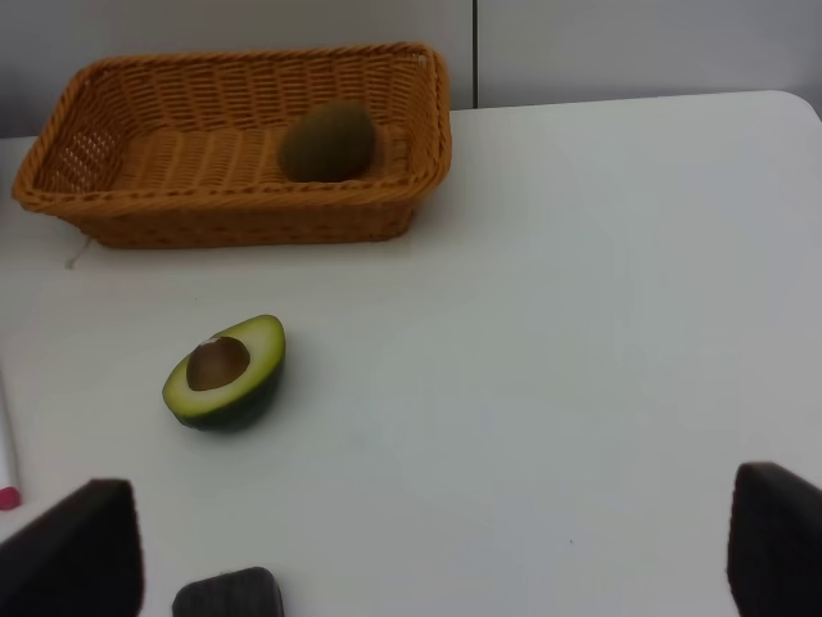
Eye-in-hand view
The true width of the halved avocado @ (225, 370) is 5 cm.
